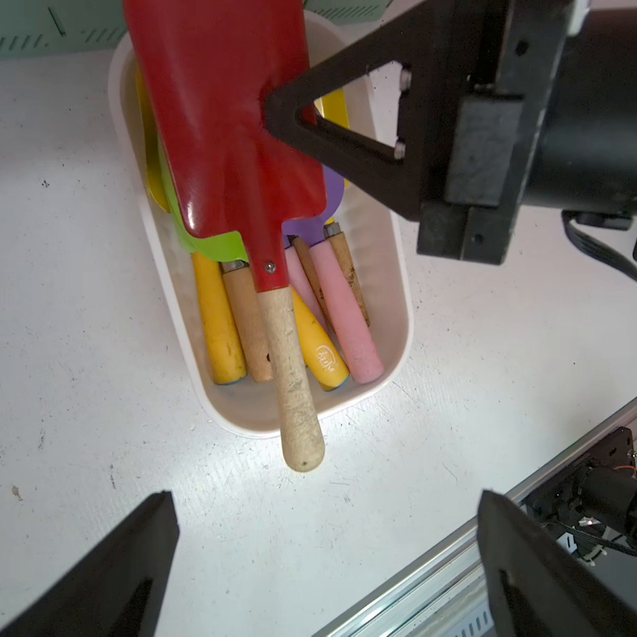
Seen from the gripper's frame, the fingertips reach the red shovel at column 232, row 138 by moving 4.0 centimeters to the left, 8.1 centimeters up and 10.9 centimeters forward.
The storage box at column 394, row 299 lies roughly 20.0 centimeters from the fingertips.
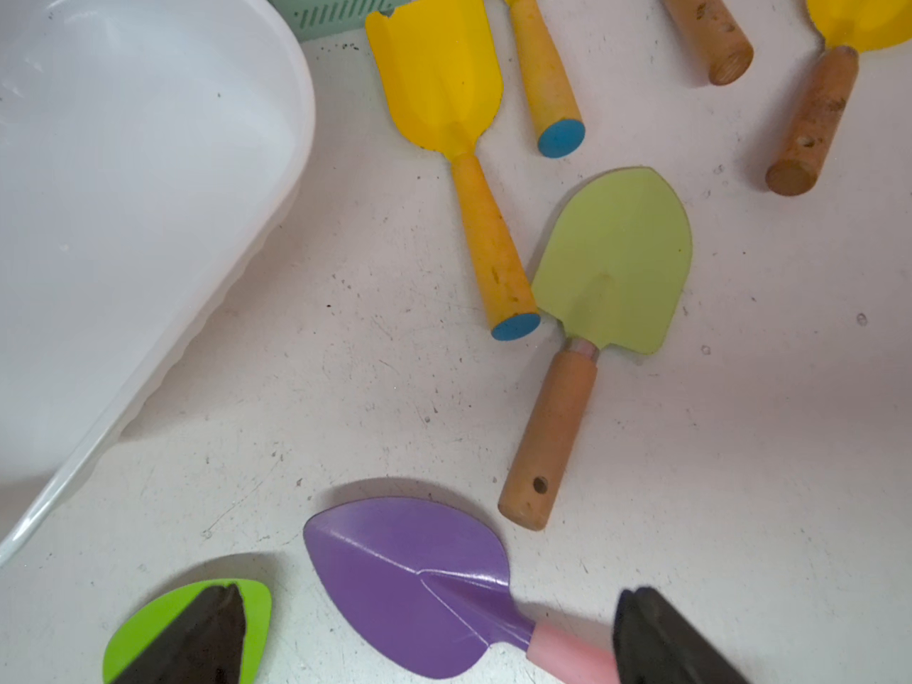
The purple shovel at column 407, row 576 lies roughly 14.8 centimeters from the fingertips.
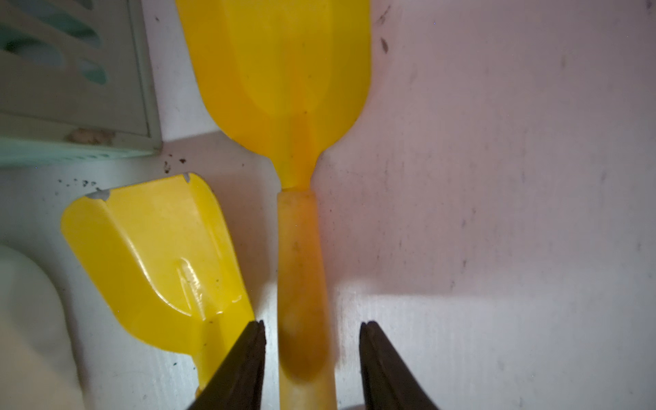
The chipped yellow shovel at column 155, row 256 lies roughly 8.8 centimeters from the fingertips.
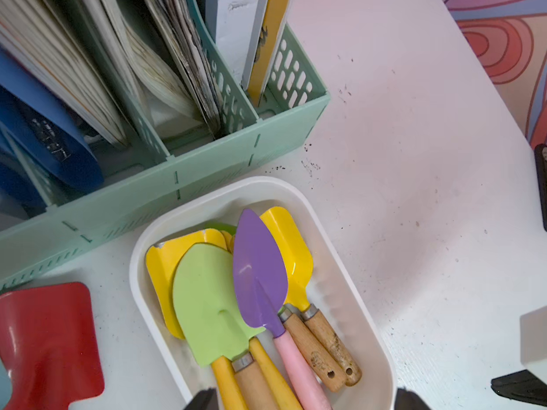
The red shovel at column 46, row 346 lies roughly 25.2 centimeters from the fingertips.
